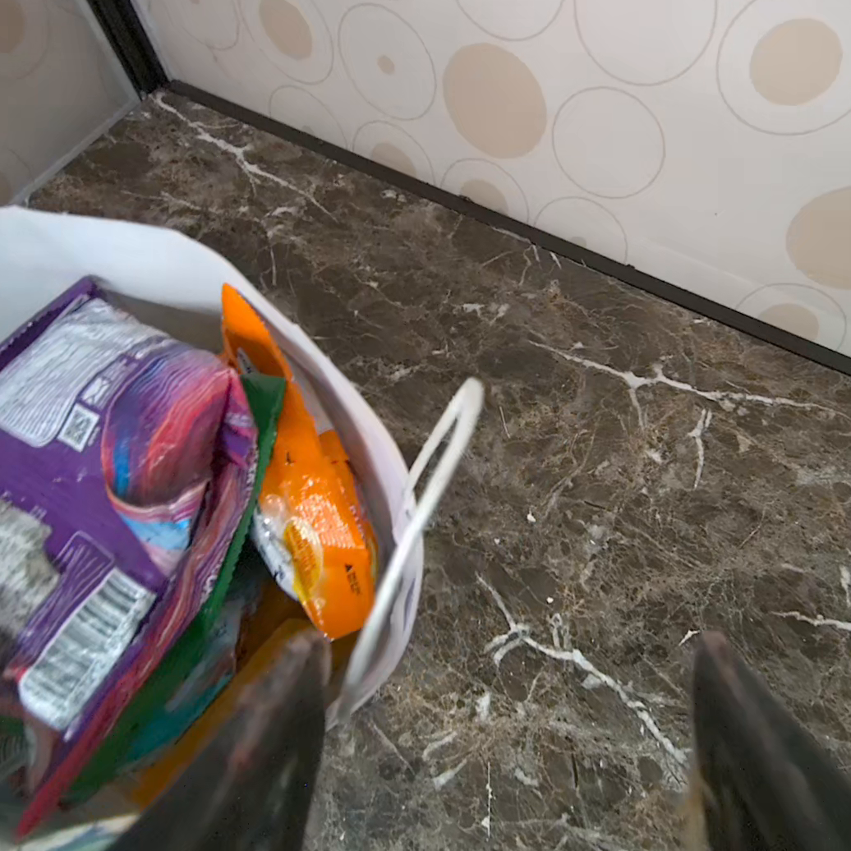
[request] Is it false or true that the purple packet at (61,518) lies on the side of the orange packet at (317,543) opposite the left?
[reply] false
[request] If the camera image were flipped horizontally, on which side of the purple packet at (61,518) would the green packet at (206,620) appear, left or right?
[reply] left
